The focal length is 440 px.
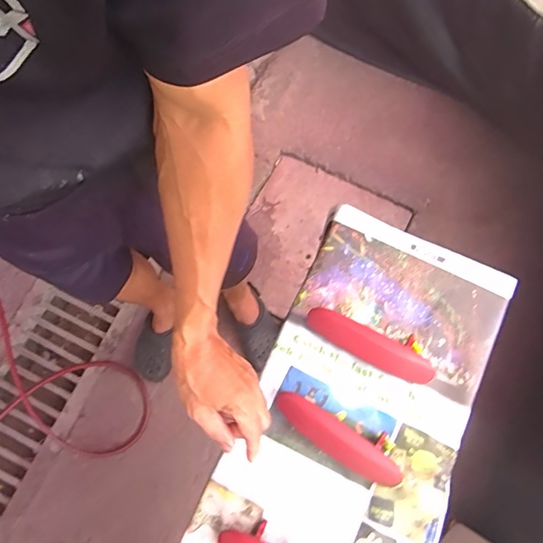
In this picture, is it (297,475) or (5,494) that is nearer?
(297,475)

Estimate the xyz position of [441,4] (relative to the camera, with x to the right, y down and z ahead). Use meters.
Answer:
(0.463, -0.726, 1.216)

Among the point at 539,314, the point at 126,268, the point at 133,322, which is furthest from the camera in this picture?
the point at 133,322

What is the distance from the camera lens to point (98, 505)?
1.17m

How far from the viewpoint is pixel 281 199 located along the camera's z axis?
1.40 meters

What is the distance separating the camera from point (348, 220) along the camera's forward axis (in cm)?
61.3

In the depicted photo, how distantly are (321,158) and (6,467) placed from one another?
1.30 meters

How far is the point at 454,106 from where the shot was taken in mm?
1409

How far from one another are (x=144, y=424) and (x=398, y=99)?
130.1 cm

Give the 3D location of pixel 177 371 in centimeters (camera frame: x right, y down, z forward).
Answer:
(-9.5, 10.2, 44.1)

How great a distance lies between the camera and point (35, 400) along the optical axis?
120.8cm

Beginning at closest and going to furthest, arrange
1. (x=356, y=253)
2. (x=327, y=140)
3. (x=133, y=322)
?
1. (x=356, y=253)
2. (x=133, y=322)
3. (x=327, y=140)

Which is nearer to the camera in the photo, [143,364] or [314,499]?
[314,499]

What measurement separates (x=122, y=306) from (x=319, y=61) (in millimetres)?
1039

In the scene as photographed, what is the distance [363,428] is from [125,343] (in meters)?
0.93

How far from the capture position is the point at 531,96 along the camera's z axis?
1.15 metres

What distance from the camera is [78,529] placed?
1155mm

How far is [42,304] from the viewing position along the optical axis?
4.318 ft

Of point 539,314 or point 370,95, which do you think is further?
point 370,95

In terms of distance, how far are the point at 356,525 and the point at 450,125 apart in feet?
4.22

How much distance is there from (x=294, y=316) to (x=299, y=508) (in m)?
0.23

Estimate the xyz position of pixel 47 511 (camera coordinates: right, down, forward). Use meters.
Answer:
(-0.605, 0.647, 1.162)

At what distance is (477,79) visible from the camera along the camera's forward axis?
1291 mm
